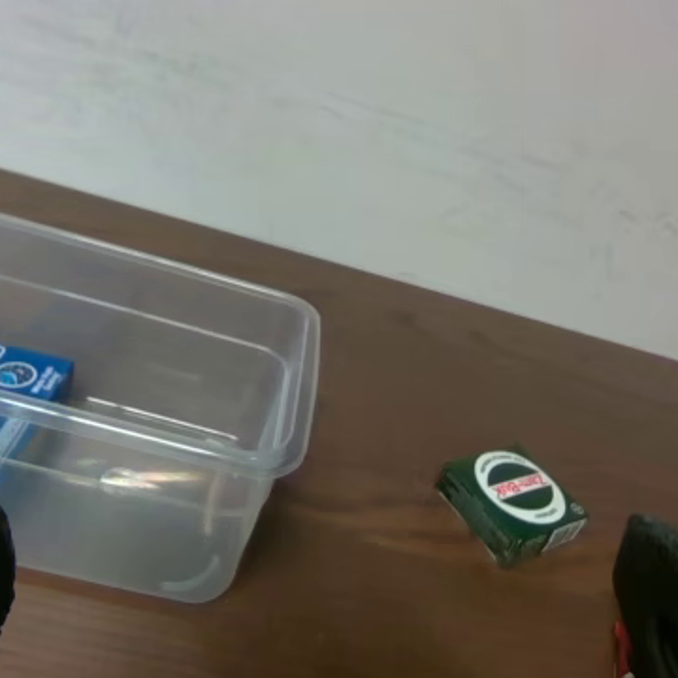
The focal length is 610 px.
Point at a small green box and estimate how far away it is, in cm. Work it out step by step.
Location: (516, 507)
Endpoints: (475, 457), (552, 549)
Apparent size = sqrt((552 - 475)^2 + (549 - 457)^2) = 120 px
Real size: about 6.6 cm
Distance from the camera = focal length * real size / apparent size = 610 * 6.6 / 120 = 33.5 cm
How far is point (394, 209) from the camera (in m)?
0.591
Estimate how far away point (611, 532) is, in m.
0.386
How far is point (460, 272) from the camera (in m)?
0.617
